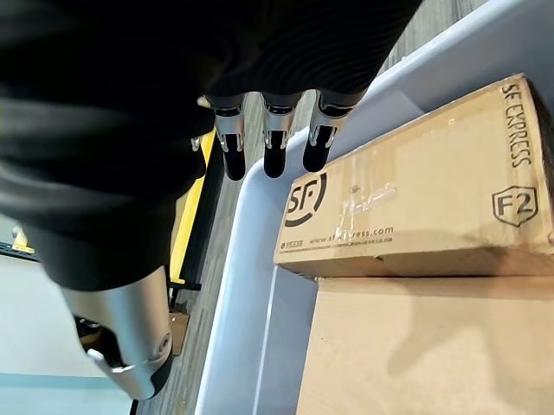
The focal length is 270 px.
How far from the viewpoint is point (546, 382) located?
14.9cm

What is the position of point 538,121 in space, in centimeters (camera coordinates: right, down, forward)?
(16.5, -6.0, 16.1)

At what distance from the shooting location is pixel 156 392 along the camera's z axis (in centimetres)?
8.5

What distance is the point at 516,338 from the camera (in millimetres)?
167

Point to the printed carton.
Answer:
(415, 198)

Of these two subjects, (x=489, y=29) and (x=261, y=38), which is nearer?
(x=261, y=38)

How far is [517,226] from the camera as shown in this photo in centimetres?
14.9

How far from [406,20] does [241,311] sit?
30.2 centimetres

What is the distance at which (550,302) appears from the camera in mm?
160

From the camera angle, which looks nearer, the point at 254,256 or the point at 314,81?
the point at 314,81

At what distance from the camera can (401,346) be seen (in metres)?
0.216

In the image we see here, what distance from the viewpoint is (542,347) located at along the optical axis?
0.156 metres

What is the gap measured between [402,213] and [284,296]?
0.188m

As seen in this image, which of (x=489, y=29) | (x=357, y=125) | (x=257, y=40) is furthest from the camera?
(x=357, y=125)

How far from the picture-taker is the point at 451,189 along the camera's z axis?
0.184 m

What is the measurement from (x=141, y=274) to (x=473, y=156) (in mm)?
211

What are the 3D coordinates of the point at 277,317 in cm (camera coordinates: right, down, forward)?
(1.6, 11.9, 33.3)

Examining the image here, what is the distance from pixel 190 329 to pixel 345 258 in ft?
3.316
